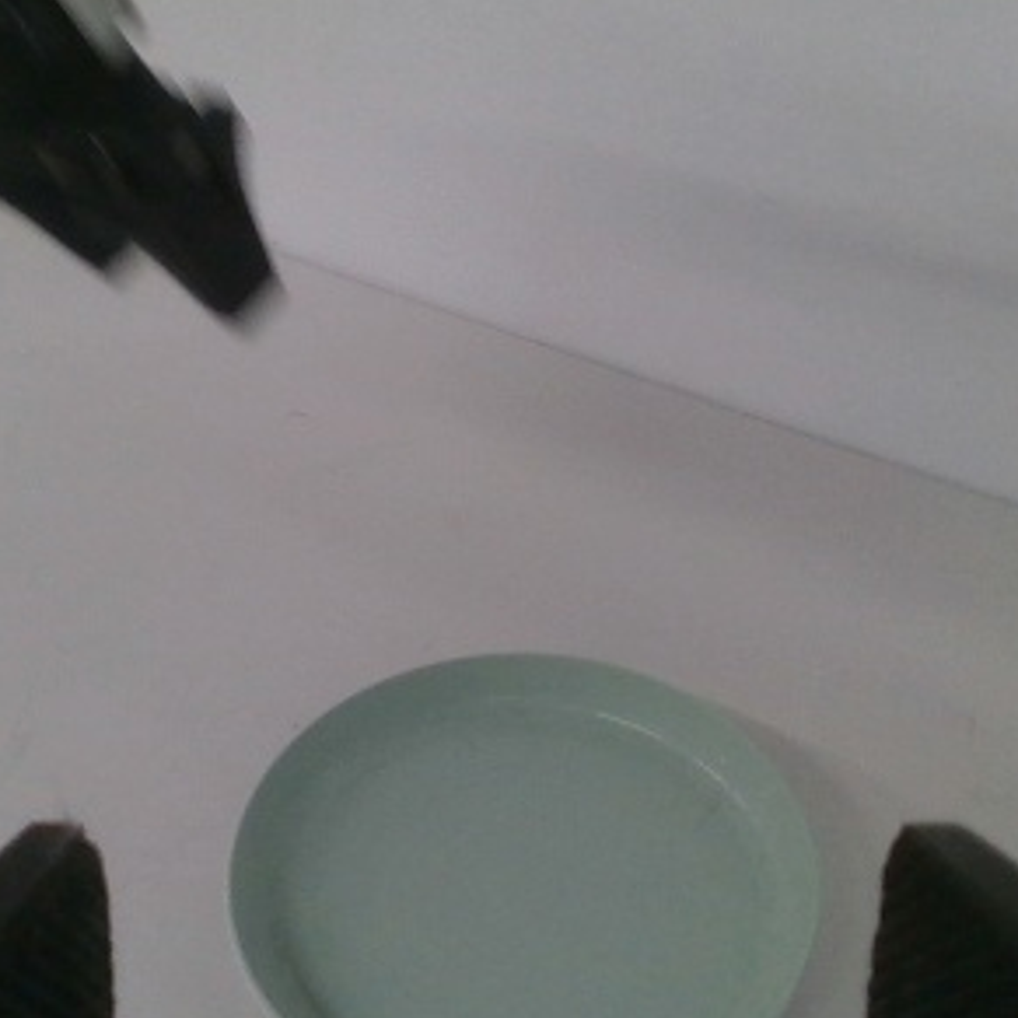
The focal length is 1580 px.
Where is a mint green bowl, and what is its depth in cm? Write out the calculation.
Pixel: (526, 855)
Edge pixels: (232, 893), (816, 893)
Size in pixels = 816 - 232 = 584 px
Real size: about 18.6 cm
Depth = focal length * real size / size in pixels = 1580 * 18.6 / 584 = 50.3 cm
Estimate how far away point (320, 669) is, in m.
0.604
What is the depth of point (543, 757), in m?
0.562
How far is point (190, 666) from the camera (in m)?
0.609
